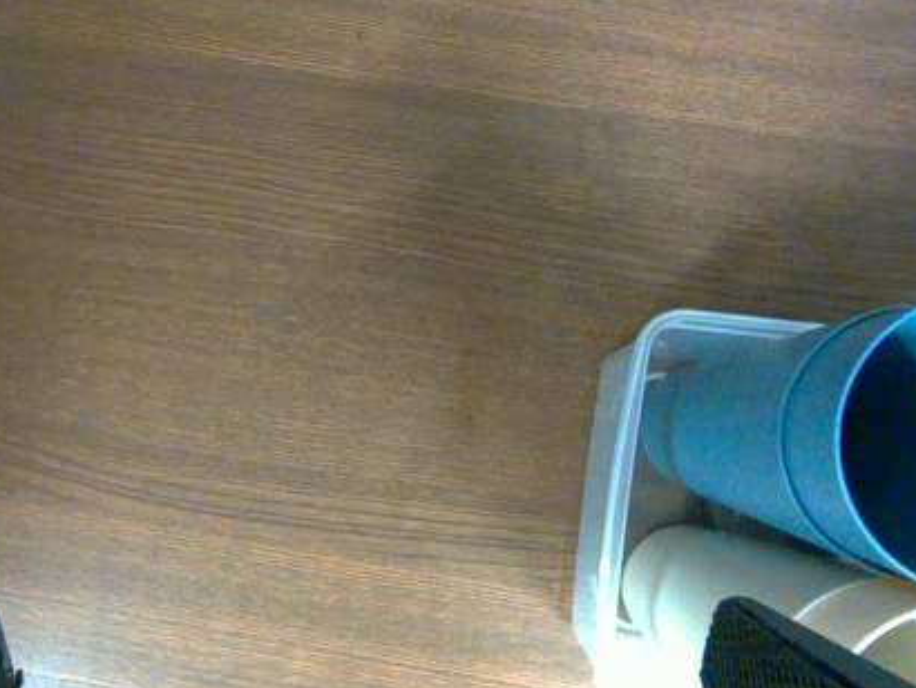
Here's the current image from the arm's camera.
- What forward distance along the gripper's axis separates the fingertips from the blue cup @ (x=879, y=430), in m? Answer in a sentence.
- Depth-wise, along the approach, the blue cup @ (x=879, y=430) lies in front of the fingers by 0.189 m.
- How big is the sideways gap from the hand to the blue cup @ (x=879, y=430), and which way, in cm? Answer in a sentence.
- To line the gripper up with the blue cup @ (x=879, y=430), it needs to move 21.3 cm right.
